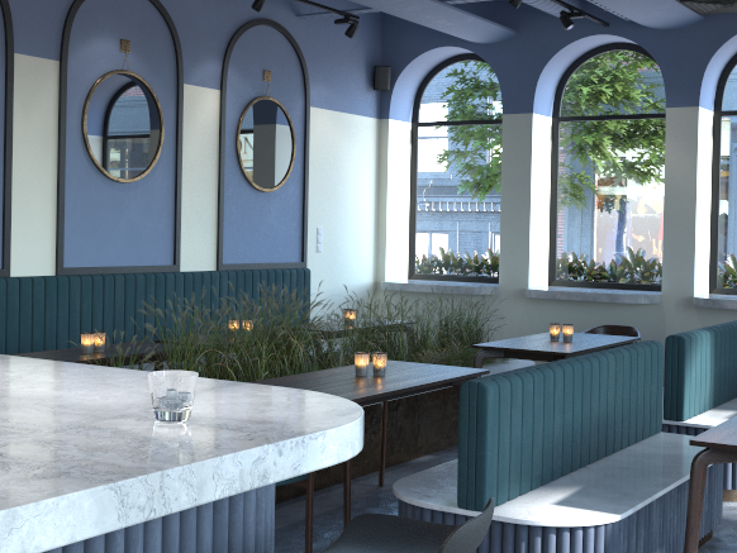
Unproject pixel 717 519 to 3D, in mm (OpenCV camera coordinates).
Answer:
(1743, 1214, 5657)

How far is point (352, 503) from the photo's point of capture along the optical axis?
6304mm

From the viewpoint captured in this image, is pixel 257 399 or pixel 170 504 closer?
pixel 170 504

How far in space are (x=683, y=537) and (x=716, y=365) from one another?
215 centimetres

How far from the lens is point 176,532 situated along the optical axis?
2.34 metres

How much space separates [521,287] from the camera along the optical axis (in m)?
10.9

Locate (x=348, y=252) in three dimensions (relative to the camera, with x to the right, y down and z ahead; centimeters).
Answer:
(-20, -24, 1126)

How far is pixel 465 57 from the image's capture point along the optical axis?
38.2 feet

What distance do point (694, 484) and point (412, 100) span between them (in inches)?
321

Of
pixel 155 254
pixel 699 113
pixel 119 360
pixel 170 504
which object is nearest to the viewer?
pixel 170 504

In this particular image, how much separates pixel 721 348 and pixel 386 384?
104 inches

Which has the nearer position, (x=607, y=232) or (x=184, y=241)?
(x=184, y=241)

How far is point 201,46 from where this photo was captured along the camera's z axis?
30.3ft

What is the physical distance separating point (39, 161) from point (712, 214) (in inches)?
237

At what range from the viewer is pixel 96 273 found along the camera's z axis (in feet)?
27.3

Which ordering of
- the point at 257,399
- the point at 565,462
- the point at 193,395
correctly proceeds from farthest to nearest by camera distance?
the point at 565,462
the point at 257,399
the point at 193,395

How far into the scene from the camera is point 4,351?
757cm

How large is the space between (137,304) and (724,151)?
5487 mm

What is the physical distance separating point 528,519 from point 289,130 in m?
6.59

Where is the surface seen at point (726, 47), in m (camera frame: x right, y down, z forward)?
(3.17, -2.03, 9.89)

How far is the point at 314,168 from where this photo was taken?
35.1ft

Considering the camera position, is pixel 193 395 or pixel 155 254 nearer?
pixel 193 395

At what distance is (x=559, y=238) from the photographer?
36.7 ft
